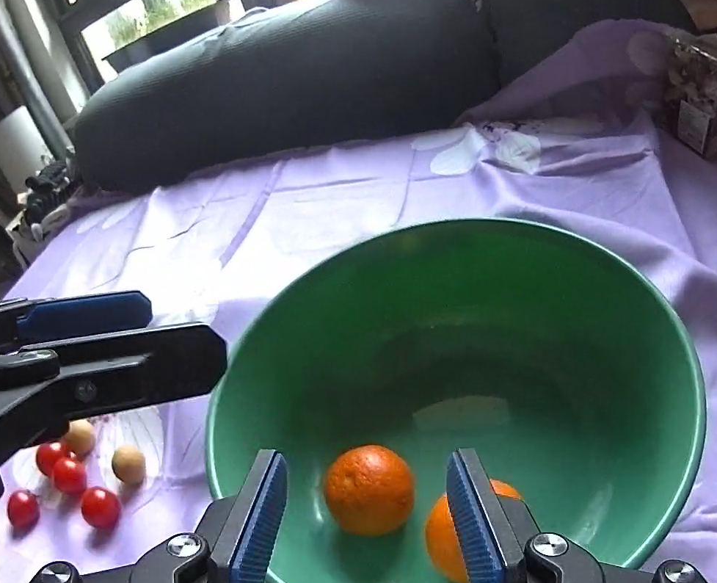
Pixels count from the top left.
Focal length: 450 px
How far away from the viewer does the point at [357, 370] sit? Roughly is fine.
26 cm
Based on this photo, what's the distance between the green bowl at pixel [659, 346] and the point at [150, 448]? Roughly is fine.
31 cm
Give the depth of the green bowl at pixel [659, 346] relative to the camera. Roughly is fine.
16 cm
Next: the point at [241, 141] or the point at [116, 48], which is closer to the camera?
the point at [241, 141]
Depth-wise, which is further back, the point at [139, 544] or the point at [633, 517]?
the point at [139, 544]
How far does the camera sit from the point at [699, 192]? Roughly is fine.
33 cm
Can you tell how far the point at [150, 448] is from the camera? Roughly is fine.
28 cm
